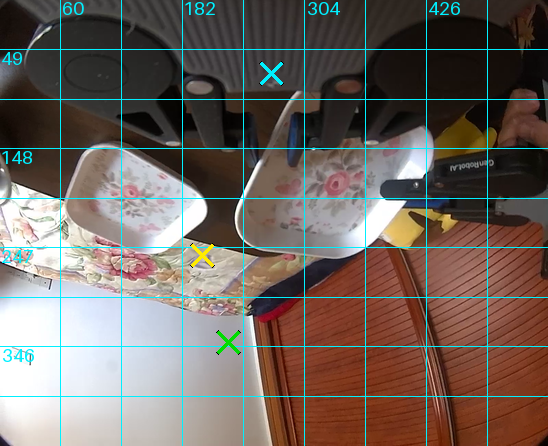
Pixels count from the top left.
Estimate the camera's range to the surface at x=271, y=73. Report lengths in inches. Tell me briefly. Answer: Estimated at 2.1 in.
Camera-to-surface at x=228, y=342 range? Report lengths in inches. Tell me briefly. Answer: Approximately 79.1 in.
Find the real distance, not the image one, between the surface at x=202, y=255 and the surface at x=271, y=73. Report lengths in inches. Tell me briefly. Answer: approx 34.3 in
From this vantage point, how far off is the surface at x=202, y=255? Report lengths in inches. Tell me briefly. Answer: About 34.4 in from the camera.
